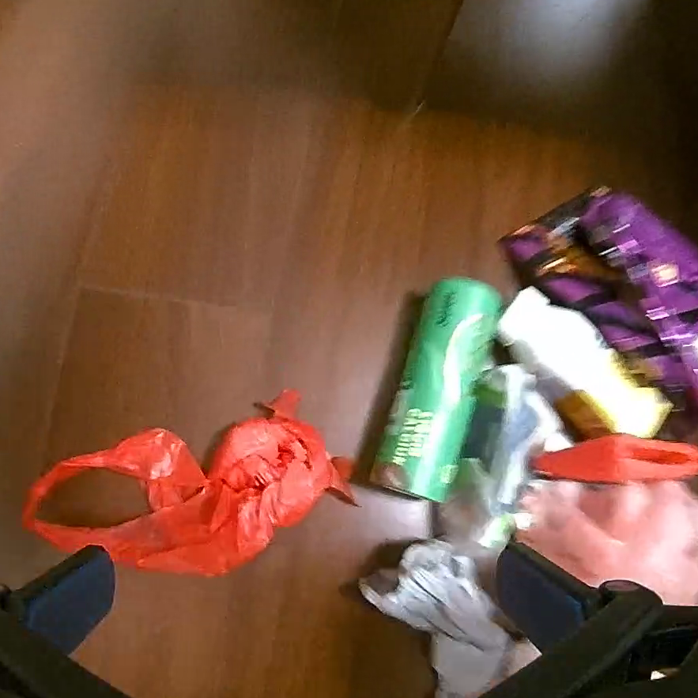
With left and right reversed by mistake, which of the purple snack packet at (654, 302) or the green can at (436, 389) would be picked as 'the one on the left'?
The purple snack packet
If you tore the picture into two strips with a vertical tear separating the green can at (436, 389) from the purple snack packet at (654, 302), which strip would the green can at (436, 389) be on, the right or left strip?
Left
